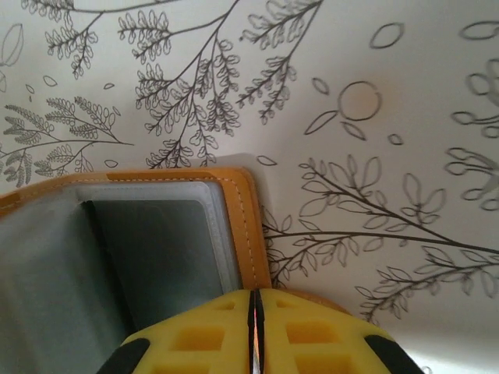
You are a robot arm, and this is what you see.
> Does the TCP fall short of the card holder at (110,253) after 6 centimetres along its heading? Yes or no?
No
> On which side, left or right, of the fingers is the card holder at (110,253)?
Left
